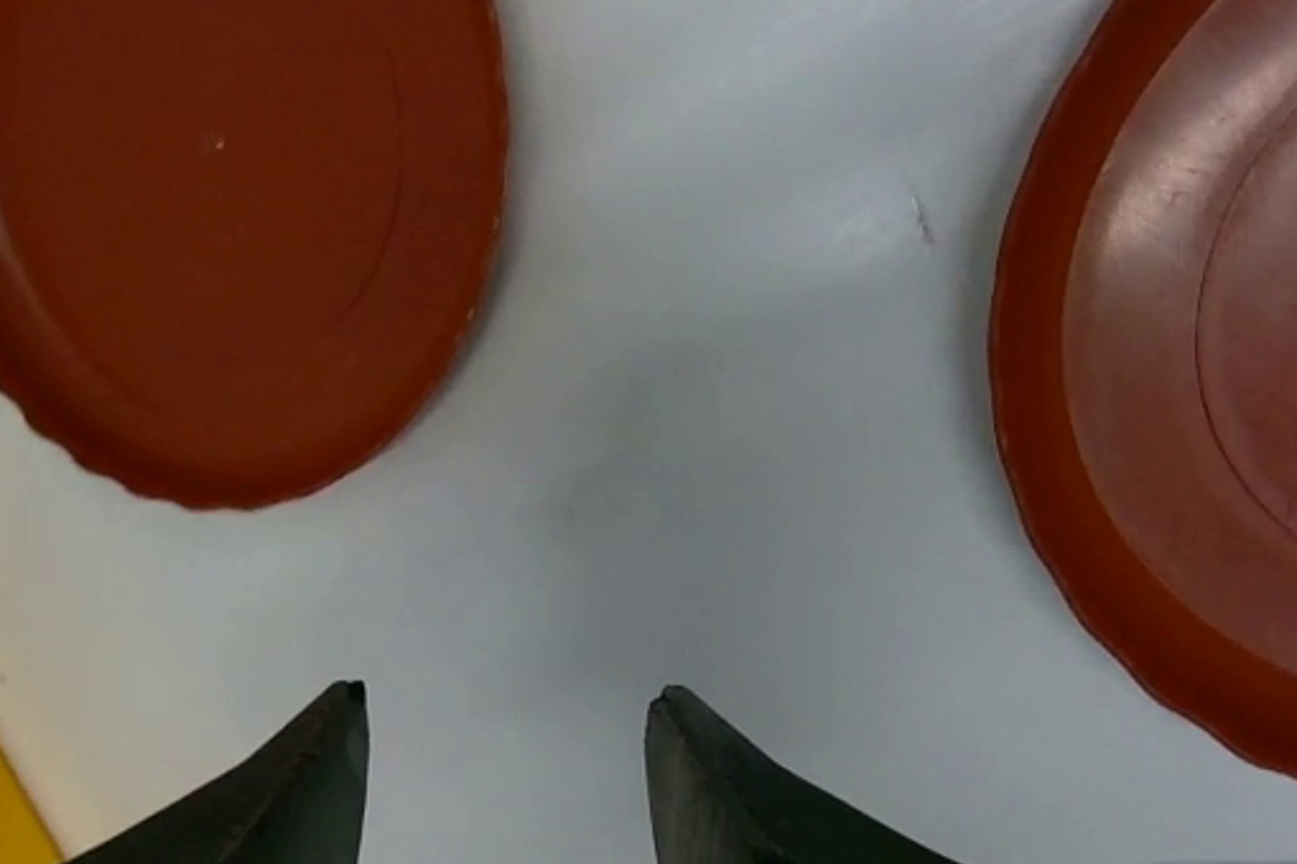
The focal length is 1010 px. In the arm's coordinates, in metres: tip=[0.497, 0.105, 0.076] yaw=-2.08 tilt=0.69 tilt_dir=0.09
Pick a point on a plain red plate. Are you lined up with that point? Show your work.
Plain red plate: pixel (1196, 396)
Where the gripper would land if it went straight down: (669, 551)
Error right in the picture ≈ 0.094 m
Error up in the picture ≈ 0.040 m
Picture right, in the arm's axes = (cos(yaw), sin(yaw)) = (cos(-2.08), sin(-2.08)) = (-0.487, -0.873)
Picture up, in the arm's axes = (-sin(yaw), cos(yaw)) = (0.873, -0.487)
Move = error right * picture right + error up * picture up = 0.094 * (-0.487, -0.873) + 0.040 * (0.873, -0.487) = (-0.011, -0.102) m
New position = tip + move = (0.497, 0.105) + (-0.011, -0.102) = (0.486, 0.003) m
Length of the move = sqrt((-0.011)^2 + (-0.102)^2) = 0.103 m
Lined up (within 0.02 m)? 0.103 >= 0.02, so no
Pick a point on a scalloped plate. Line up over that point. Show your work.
Scalloped plate: pixel (189, 192)
Where the gripper would land if it went straight down: (669, 551)
Error right in the picture ≈ -0.120 m
Error up in the picture ≈ 0.077 m
Picture right, in the arm's axes = (cos(yaw), sin(yaw)) = (cos(-2.08), sin(-2.08)) = (-0.487, -0.873)
Picture up, in the arm's axes = (-sin(yaw), cos(yaw)) = (0.873, -0.487)
Move = error right * picture right + error up * picture up = -0.120 * (-0.487, -0.873) + 0.077 * (0.873, -0.487) = (0.126, 0.067) m
New position = tip + move = (0.497, 0.105) + (0.126, 0.067) = (0.623, 0.172) m
Length of the move = sqrt(0.126^2 + 0.067^2) = 0.143 m
Lined up already (within 0.02 m)? 0.143 >= 0.02, so no
